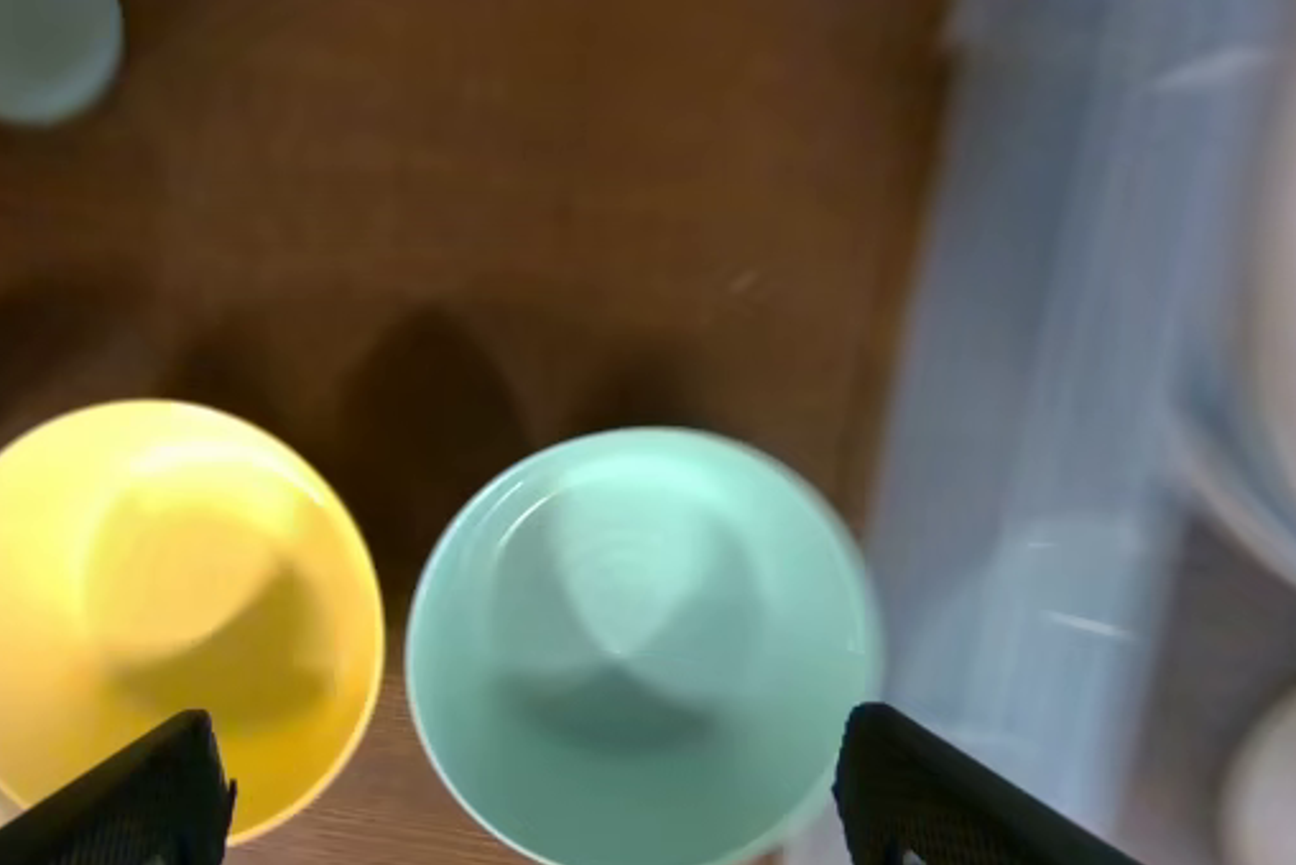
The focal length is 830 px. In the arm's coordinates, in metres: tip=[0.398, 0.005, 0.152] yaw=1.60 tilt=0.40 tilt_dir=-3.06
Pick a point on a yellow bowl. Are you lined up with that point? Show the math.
Yellow bowl: pixel (156, 588)
Spot straight below the gripper: (550, 539)
Gap right in the image ≈ -0.123 m
Gap up in the image ≈ -0.016 m
Image right, in the arm's axes = (cos(yaw), sin(yaw)) = (cos(1.60), sin(1.60)) = (-0.029, 1.000)
Image up, in the arm's axes = (-sin(yaw), cos(yaw)) = (-1.000, -0.029)
Move = gap right × image right + gap up × image up = -0.123 × (-0.029, 1.000) + (-0.016) × (-1.000, -0.029) = (0.020, -0.123) m
Target = tip + move = (0.398, 0.005) + (0.020, -0.123) = (0.418, -0.118) m
Distance to move = √(0.020² + (-0.123)²) = 0.125 m
Lined up (within 0.02 m)? 0.125 ≥ 0.02, so no
